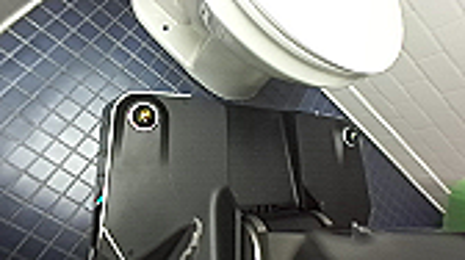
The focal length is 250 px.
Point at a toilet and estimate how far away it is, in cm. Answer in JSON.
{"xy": [322, 42], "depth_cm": 42.8}
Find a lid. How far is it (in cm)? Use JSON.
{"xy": [347, 29], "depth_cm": 46.0}
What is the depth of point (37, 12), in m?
0.677
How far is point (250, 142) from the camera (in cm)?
60.1
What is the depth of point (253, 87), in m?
0.870
